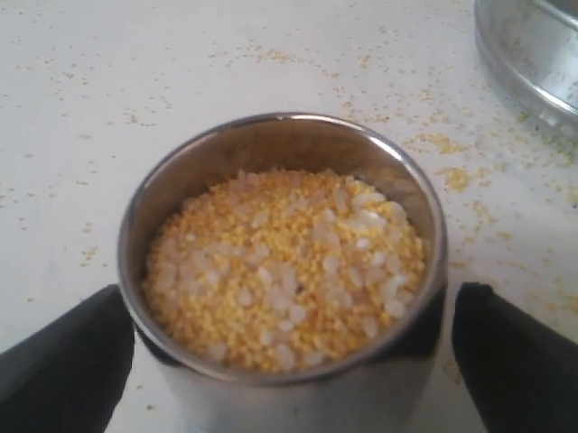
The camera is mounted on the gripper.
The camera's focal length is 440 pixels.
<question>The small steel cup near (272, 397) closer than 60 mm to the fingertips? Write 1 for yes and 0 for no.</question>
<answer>1</answer>
